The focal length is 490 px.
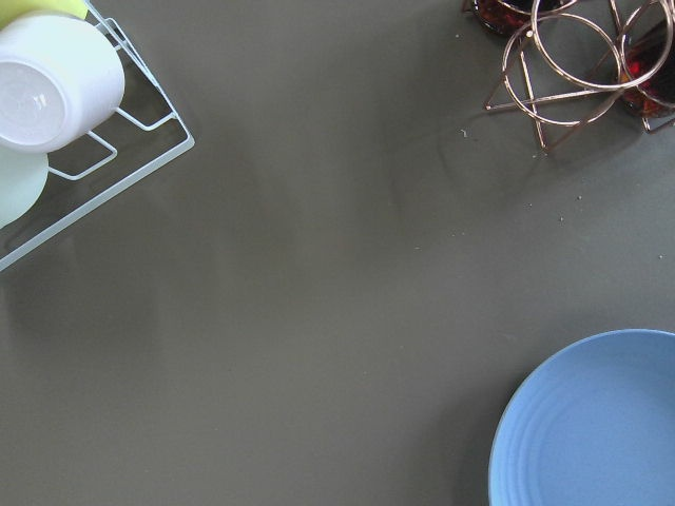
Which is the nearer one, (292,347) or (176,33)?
(292,347)

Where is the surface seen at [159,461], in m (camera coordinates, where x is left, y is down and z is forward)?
(0.139, 0.161, 0.383)

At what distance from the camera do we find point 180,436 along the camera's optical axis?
1.263 ft

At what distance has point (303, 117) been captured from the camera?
413 millimetres

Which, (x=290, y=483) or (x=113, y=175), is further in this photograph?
(x=113, y=175)

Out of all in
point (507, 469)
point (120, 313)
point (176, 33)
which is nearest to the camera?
point (507, 469)

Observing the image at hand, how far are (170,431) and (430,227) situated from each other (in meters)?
0.26

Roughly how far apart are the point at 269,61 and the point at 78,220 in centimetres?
20.8

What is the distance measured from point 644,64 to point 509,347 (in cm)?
23.6

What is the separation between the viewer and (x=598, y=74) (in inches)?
16.29

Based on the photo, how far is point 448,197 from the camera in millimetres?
404

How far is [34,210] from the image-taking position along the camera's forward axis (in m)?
0.41

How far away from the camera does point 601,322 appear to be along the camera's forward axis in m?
0.39

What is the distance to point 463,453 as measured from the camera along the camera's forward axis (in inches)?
15.05

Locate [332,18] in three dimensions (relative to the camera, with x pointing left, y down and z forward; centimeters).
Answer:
(0.5, -20.5, 42.3)

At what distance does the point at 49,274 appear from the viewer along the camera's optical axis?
1.315 feet

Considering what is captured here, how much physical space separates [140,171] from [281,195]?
115 mm

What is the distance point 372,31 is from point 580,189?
0.22 m

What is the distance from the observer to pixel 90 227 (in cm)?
40.5

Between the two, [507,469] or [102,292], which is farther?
[102,292]

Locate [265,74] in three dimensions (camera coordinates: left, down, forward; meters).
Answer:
(0.062, -0.155, 0.418)

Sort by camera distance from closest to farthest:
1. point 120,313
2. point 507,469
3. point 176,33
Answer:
point 507,469
point 120,313
point 176,33

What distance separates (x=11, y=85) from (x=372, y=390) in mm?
307
